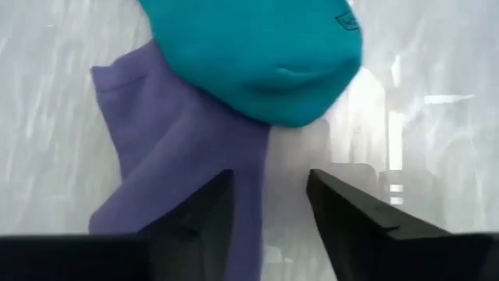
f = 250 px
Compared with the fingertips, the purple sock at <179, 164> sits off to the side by 4.1 centimeters left.
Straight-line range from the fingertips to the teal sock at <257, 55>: 5.3 centimeters.
